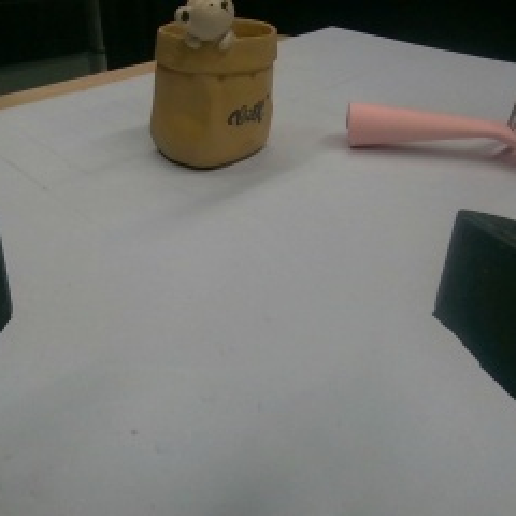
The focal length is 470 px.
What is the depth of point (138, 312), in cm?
19.5
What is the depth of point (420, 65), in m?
0.498
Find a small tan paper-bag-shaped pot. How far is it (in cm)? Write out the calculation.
Position in the image: (213, 82)
Opposite edges: (208, 167), (216, 43)
Apparent span = √((216 − 208)² + (167 − 43)²) = 124 px
True span ≈ 7.3 cm
Distance from the camera = focal length × true span / apparent span = 470 × 7.3 / 124 = 27.7 cm
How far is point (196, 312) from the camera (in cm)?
19.5
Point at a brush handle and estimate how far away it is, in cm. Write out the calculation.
Position in the image: (379, 123)
Opposite edges: (347, 124), (504, 124)
Apparent span = 504 − 347 = 157 px
True span ≈ 10.2 cm
Distance from the camera = focal length × true span / apparent span = 470 × 10.2 / 157 = 30.5 cm
